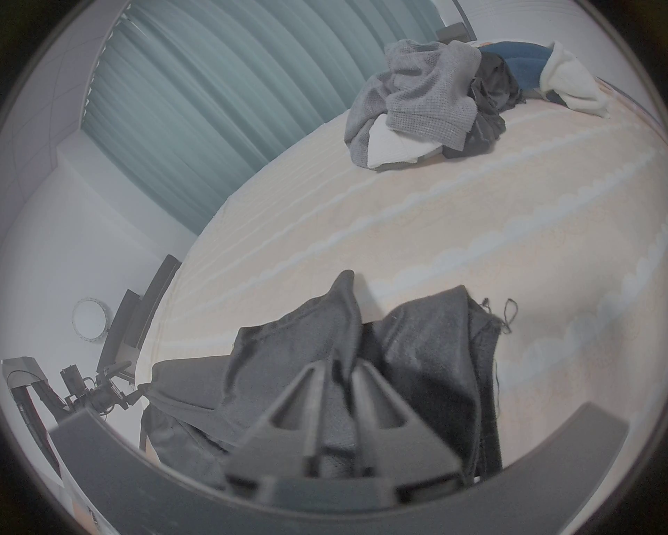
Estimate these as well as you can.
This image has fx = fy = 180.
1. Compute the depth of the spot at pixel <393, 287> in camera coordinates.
approximately 12.3 cm
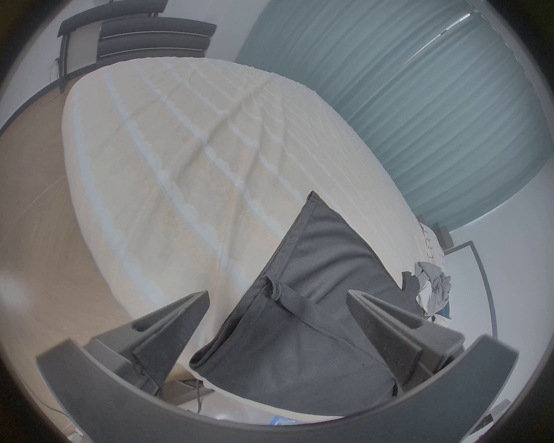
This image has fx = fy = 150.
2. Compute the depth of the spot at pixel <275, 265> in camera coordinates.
approximately 16.7 cm
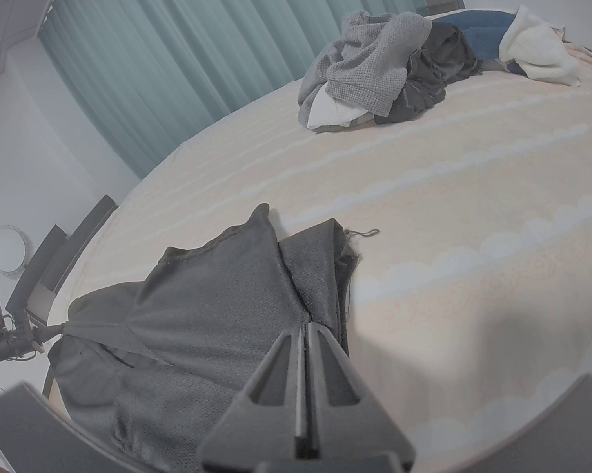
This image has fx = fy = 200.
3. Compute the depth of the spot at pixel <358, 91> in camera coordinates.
approximately 18.3 cm
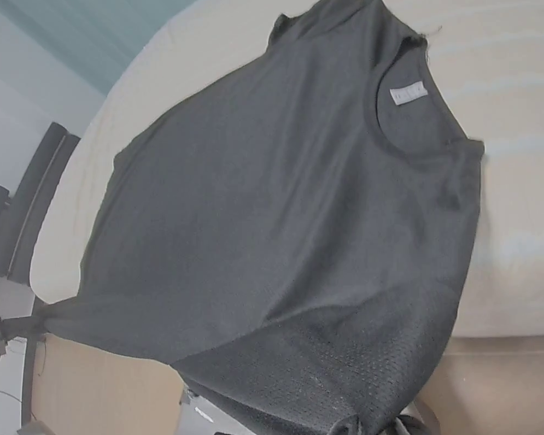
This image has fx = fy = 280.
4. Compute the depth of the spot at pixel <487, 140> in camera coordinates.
approximately 17.5 cm
